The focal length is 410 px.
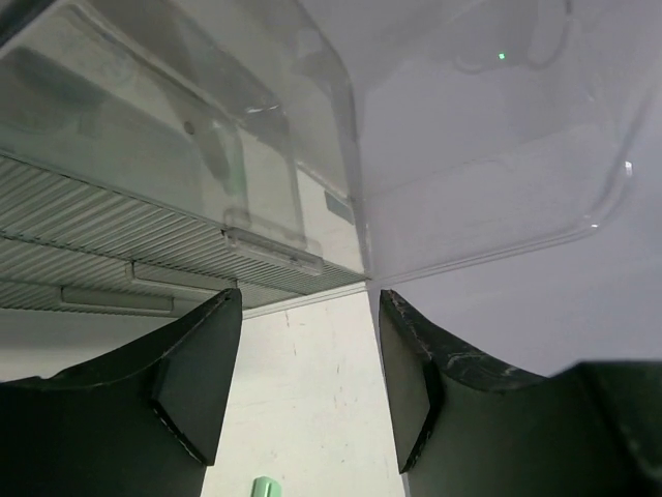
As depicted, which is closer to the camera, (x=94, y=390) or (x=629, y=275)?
(x=94, y=390)

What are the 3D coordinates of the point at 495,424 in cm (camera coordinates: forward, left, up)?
(5.1, -2.2, -2.2)

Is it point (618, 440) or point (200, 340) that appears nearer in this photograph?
point (618, 440)

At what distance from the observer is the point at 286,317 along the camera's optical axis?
46.7cm

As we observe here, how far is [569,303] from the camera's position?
62.2 centimetres

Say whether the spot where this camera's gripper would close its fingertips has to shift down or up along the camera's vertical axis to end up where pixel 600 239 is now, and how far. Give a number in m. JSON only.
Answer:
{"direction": "up", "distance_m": 0.036}

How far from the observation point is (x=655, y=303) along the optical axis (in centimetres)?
57.3

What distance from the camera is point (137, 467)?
2.80 inches

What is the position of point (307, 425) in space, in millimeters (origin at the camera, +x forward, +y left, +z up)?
(446, 17, -190)

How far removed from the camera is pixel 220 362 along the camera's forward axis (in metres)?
0.120

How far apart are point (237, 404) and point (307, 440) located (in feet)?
0.399

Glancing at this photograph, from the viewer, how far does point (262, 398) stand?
1.282ft

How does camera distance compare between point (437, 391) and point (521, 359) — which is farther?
point (521, 359)

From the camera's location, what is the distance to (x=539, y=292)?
25.38 inches

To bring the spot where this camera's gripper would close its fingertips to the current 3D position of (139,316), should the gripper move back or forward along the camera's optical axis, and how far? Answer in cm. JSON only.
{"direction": "forward", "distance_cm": 13.7}

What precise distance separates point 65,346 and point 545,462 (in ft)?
0.884

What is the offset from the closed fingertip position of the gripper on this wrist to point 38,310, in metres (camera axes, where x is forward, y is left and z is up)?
(0.083, 0.159, -0.017)

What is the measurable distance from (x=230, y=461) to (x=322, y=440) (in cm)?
15.8

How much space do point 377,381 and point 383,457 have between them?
4.38 inches

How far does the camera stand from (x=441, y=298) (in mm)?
716

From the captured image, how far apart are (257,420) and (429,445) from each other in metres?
0.330

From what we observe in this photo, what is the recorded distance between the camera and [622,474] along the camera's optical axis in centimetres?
3.2

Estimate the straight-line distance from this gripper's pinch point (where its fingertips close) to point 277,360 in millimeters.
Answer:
299

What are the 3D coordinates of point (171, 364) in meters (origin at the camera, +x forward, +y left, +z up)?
(0.082, 0.031, -0.023)

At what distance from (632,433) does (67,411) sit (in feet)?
0.195

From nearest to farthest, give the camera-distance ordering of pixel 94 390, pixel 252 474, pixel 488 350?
pixel 94 390, pixel 252 474, pixel 488 350

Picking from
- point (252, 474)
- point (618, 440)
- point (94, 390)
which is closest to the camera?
point (618, 440)
